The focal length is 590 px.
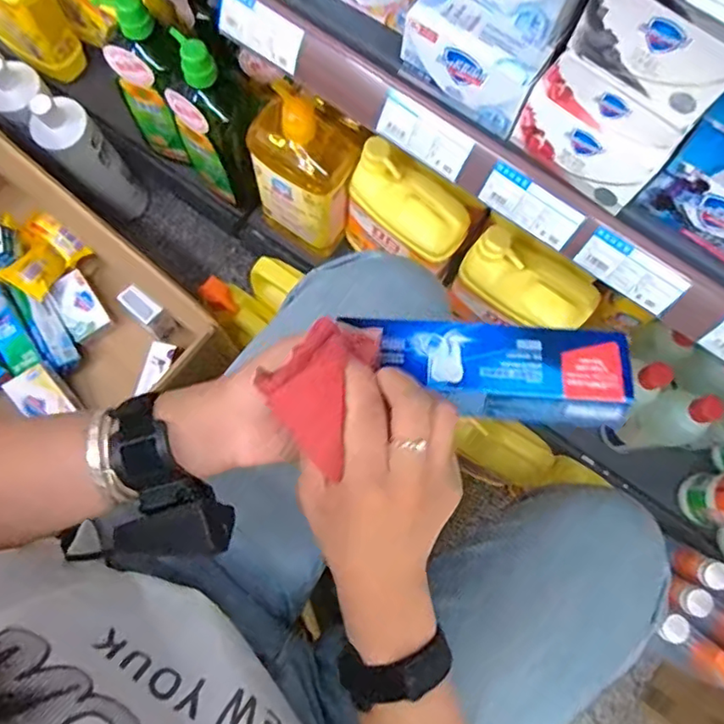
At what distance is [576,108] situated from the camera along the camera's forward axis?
1.271 feet

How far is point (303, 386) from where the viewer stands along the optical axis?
30.6 centimetres

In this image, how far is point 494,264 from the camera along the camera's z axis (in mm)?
651

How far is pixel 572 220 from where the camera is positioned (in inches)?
17.75

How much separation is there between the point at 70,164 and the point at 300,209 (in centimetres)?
34.2

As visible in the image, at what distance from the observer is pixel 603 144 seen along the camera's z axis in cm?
39.1

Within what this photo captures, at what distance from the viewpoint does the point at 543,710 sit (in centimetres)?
46.2

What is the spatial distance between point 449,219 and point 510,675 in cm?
43.9

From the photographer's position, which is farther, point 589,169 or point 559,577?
point 559,577

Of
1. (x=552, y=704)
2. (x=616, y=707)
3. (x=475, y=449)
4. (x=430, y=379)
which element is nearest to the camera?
(x=430, y=379)

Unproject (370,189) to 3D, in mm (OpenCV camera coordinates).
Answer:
(9, -196, 667)

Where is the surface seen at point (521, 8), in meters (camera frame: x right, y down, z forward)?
(0.103, -0.229, 0.380)

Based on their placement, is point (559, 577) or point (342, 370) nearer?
point (342, 370)

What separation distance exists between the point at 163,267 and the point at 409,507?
2.590 feet

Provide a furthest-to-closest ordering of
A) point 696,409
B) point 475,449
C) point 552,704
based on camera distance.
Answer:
point 475,449, point 696,409, point 552,704

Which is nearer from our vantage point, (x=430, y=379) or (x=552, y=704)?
(x=430, y=379)

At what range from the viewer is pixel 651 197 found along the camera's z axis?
1.376 ft

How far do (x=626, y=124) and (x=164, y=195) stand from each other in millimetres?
721

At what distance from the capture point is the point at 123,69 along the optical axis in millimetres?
684

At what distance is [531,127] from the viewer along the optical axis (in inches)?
16.58

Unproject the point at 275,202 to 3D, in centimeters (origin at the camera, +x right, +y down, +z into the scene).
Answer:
(-11.1, -20.5, 75.5)

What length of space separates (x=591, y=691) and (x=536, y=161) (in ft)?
1.389

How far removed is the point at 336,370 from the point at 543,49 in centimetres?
26.8
